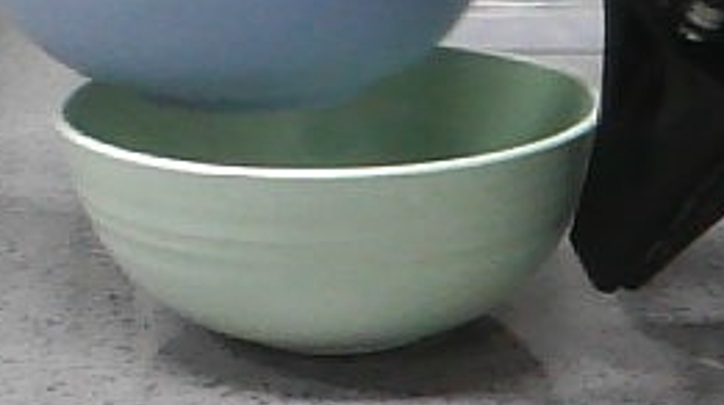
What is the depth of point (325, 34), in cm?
28.5
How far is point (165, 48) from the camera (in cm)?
28.2
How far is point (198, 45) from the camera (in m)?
0.281
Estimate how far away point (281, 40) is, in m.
0.282
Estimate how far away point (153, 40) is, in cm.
28.0
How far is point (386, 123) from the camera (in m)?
0.399
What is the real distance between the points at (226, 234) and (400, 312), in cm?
4.2
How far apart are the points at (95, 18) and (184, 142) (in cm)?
10.1
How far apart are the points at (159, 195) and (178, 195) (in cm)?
0.5
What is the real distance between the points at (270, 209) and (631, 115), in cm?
8.2
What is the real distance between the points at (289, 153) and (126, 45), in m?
0.117
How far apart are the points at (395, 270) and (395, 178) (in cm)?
2.1
